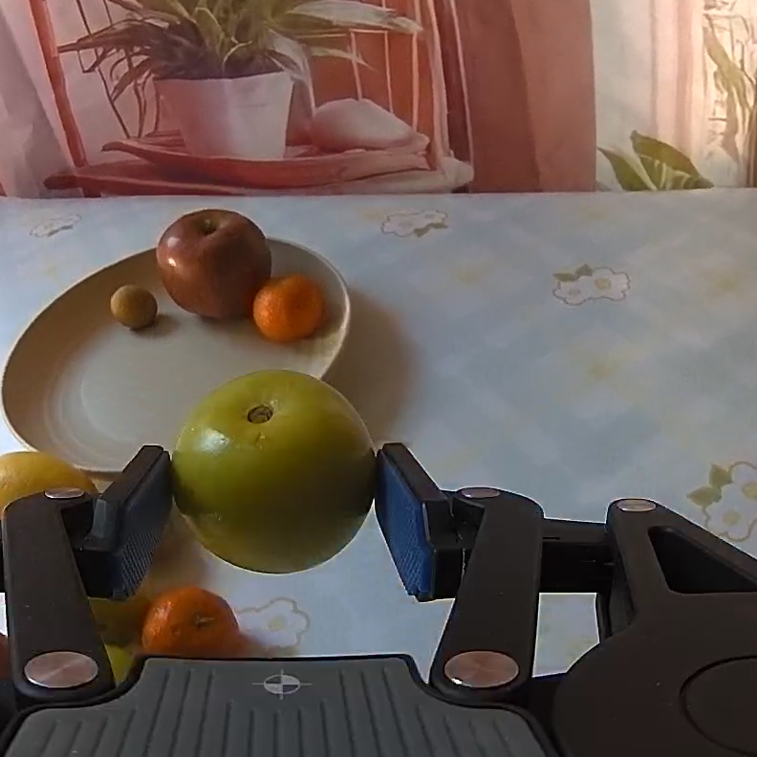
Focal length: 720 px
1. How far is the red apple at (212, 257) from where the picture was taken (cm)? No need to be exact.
39 centimeters
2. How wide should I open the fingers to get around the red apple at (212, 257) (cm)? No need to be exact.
6 centimeters
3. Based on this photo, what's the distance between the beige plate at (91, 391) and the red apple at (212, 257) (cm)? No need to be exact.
10 centimeters
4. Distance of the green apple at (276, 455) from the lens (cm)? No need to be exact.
13 centimeters
